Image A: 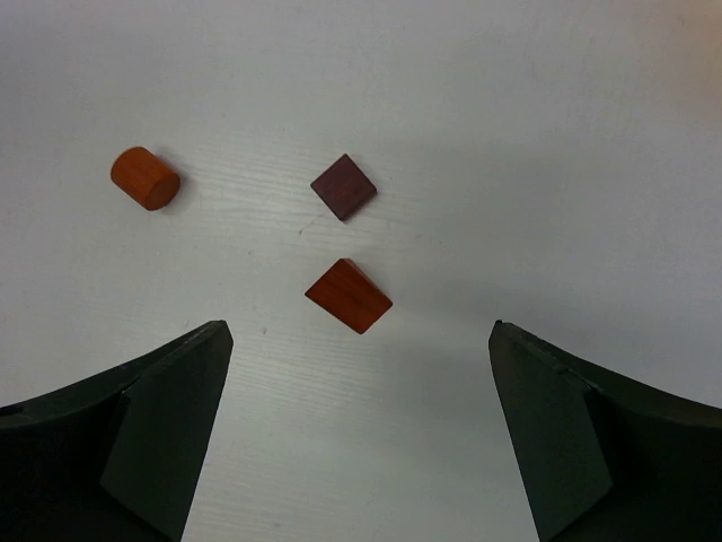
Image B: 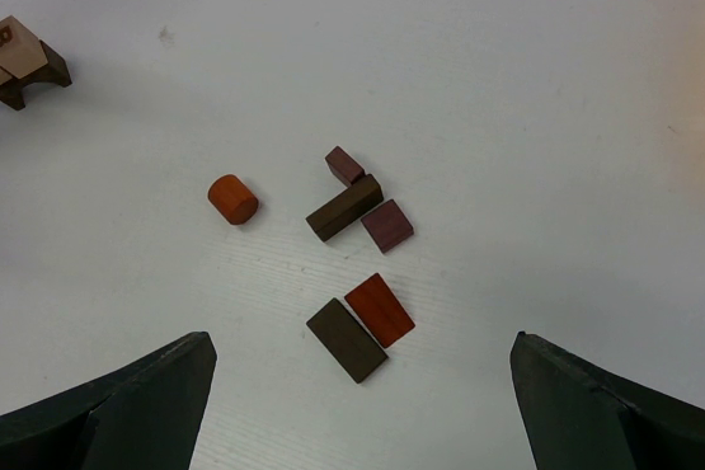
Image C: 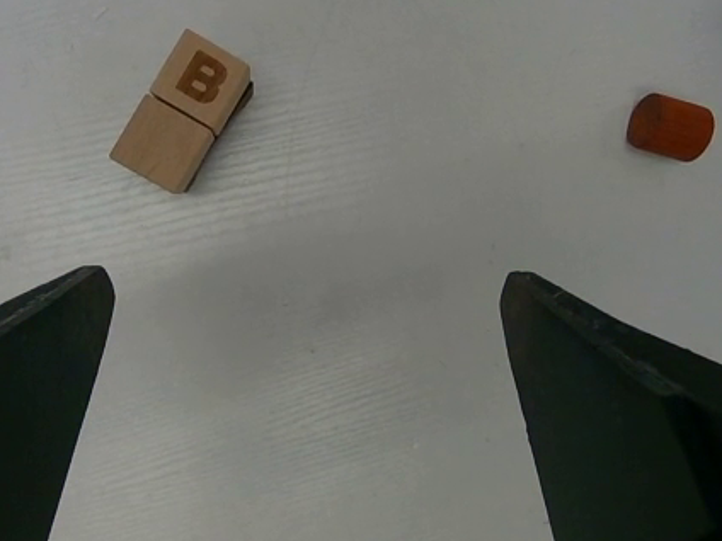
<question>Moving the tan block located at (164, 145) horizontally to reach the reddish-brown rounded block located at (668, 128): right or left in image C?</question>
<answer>Right.</answer>
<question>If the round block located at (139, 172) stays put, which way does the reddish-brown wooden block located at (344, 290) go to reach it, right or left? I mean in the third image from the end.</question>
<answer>Left.</answer>
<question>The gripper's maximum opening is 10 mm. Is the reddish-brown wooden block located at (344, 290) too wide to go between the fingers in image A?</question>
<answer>Yes.</answer>
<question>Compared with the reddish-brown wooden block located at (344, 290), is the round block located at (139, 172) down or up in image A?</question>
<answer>Up.</answer>
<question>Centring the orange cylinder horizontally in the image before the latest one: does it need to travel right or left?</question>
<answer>Right.</answer>
